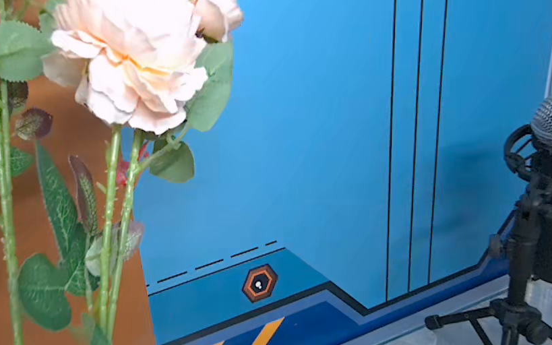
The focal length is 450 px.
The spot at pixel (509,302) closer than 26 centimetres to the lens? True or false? False
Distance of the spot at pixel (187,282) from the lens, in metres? The spot at pixel (187,282) sits about 0.492 metres away.
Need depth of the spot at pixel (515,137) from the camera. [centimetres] Approximately 57.1 centimetres.
